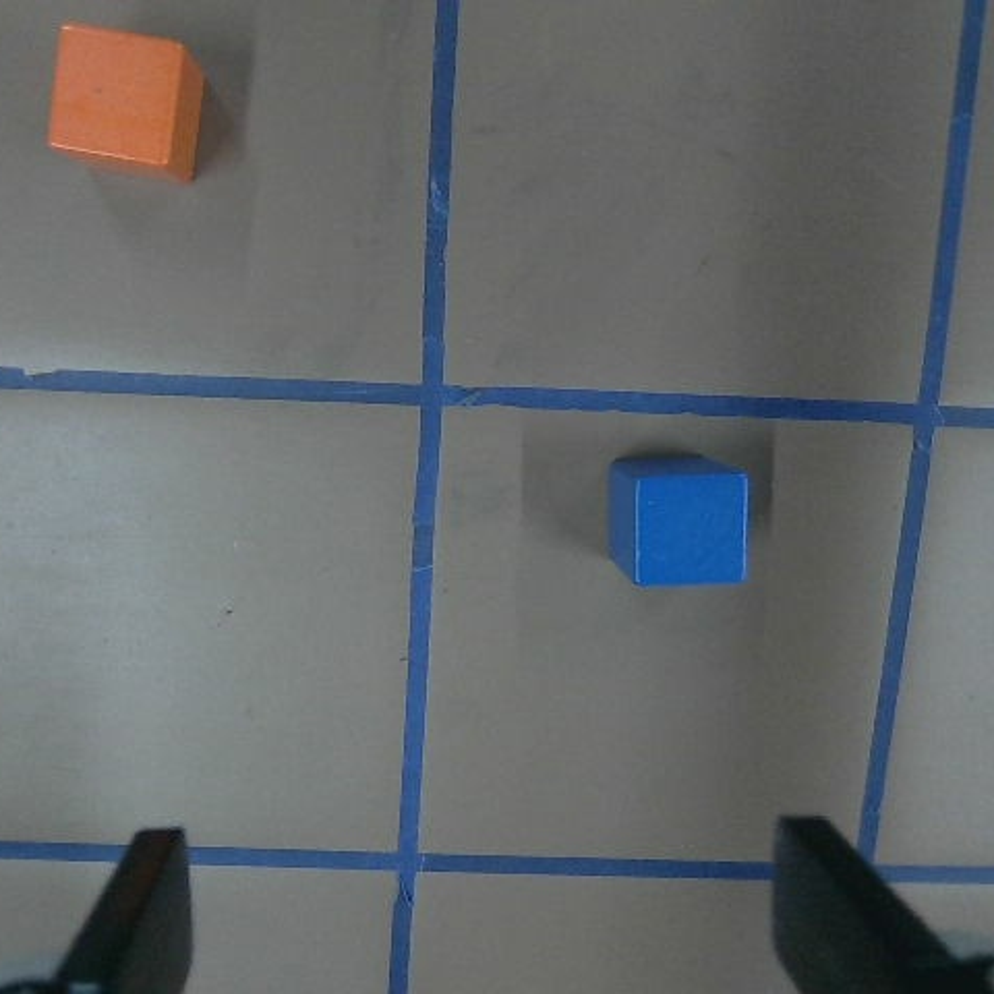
Which way and how far, horizontally and vertically, to line the fingers up with the blue block?
Answer: 104 millimeters right and 26 millimeters up
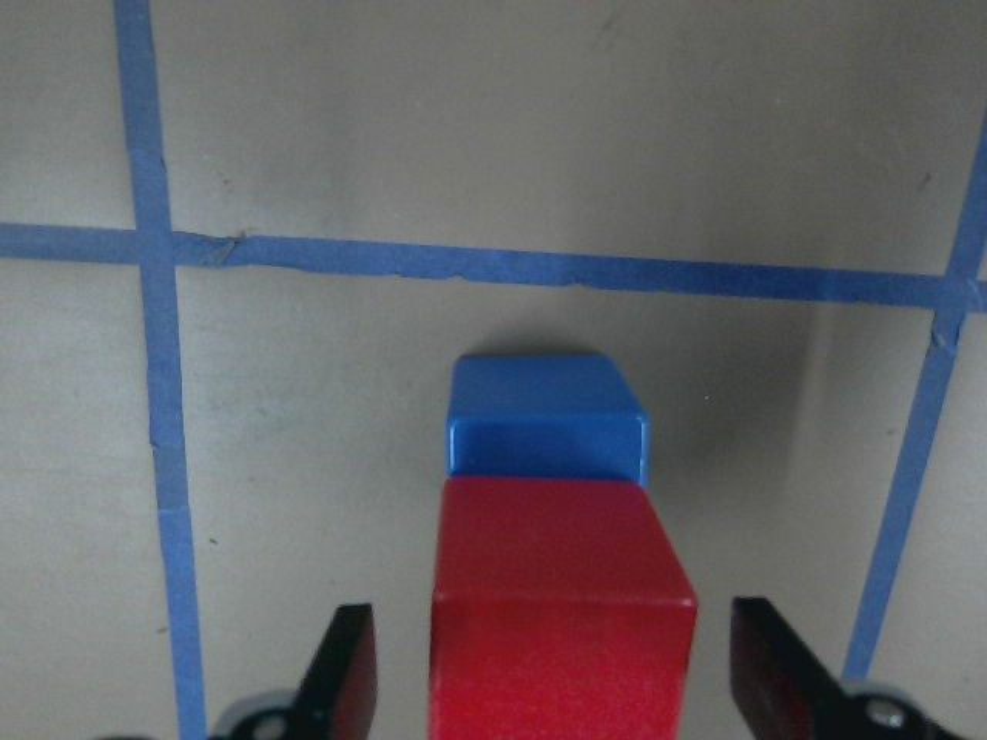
Which way and how far, horizontally and vertically, to line the fingers up with the blue block seen at 529,417?
Answer: 4 millimeters left and 45 millimeters up
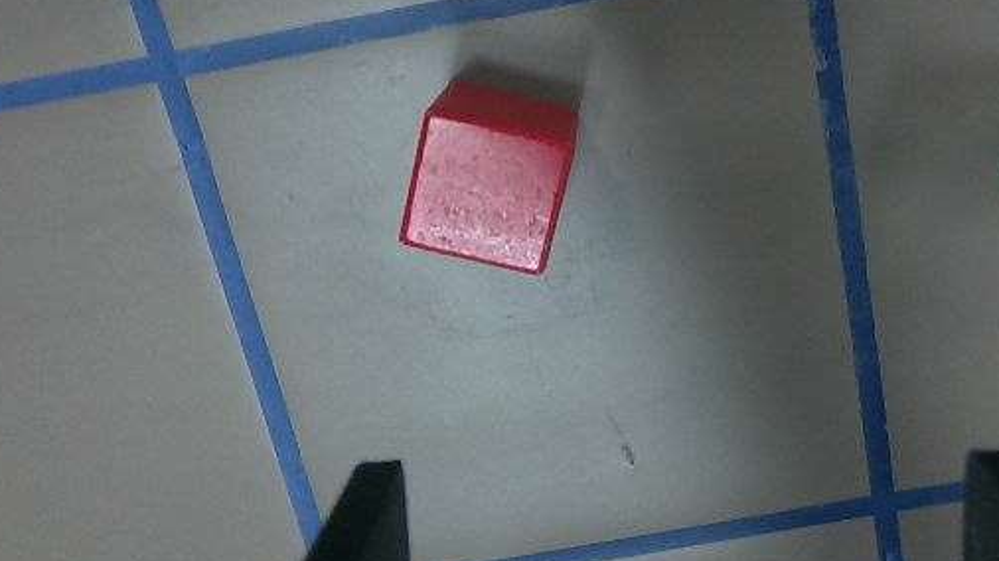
Which way and how far, horizontally and vertically, to line the fingers up with the red block?
Answer: 50 millimeters left and 42 millimeters up
